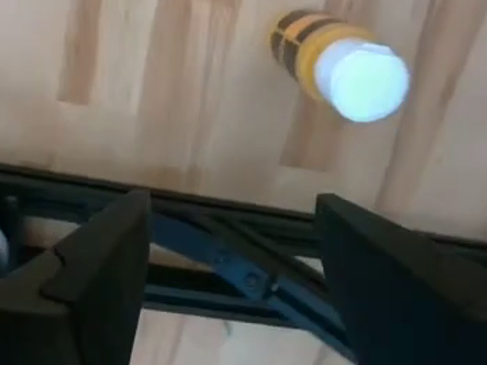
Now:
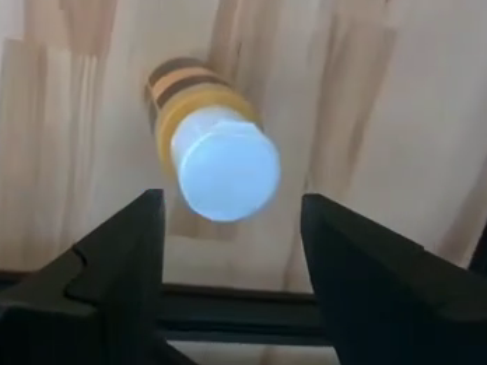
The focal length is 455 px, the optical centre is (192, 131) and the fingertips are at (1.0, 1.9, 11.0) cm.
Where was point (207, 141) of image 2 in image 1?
[353, 57]
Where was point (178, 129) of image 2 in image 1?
[322, 54]
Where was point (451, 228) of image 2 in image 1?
out of view
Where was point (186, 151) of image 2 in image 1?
[335, 66]
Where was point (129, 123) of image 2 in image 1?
[254, 65]
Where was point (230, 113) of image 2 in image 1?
[367, 41]
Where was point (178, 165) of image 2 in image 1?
[327, 77]
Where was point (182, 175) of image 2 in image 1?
[332, 83]
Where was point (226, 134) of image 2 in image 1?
[368, 53]
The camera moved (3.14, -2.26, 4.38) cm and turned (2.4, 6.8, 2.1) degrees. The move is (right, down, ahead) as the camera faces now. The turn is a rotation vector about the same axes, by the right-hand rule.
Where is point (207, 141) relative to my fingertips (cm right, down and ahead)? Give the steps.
Same point in image 1: (353, 57)
Lens distortion: small
With the camera's turn undone = (353, 57) rotated by (-2.4, -6.8, -2.1) degrees = (291, 74)
Disparity in x = 291 - 207 = 84 px
Pixels from centre = 291 - 192 = 99 px
Depth = (focal length * move right - pixels from centre * move ahead) / disparity = (455 * 3.14 - 99 * 4.38) / 84 = (1428.7 - 433.62) / 84 = 995.08 / 84 = 11.8 cm
Right of the camera = (x - centre x) * depth / focal length = (207 - 192) * 11.8 / 455 = 0.4 cm
Down from the camera = (y - centre y) * depth / focal length = (141 - 131) * 11.8 / 455 = 0.3 cm
Offset = (right, down, depth) - fingertips = (0.4, 0.3, 11.8) - (1.0, 1.9, 11.0) = (-0.6, -1.6, 0.8) cm
Between the fingers? maybe
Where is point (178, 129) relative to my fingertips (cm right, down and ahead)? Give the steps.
Same point in image 1: (322, 54)
Lens distortion: small
With the camera's turn undone = (322, 54) rotated by (-2.4, -6.8, -2.1) degrees = (262, 72)
Disparity in x = 262 - 178 = 84 px
Pixels from centre = 262 - 192 = 70 px
Depth = (focal length * move right - pixels from centre * move ahead) / disparity = (455 * 3.14 - 70 * 4.38) / 84 = (1428.7 - 306.6) / 84 = 1122.1 / 84 = 13.4 cm
Right of the camera = (x - centre x) * depth / focal length = (178 - 192) * 13.4 / 455 = -0.4 cm
Down from the camera = (y - centre y) * depth / focal length = (129 - 131) * 13.4 / 455 = -0.1 cm
Offset = (right, down, depth) - fingertips = (-0.4, -0.1, 13.4) - (1.0, 1.9, 11.0) = (-1.4, -2.0, 2.4) cm
Between the fingers? no
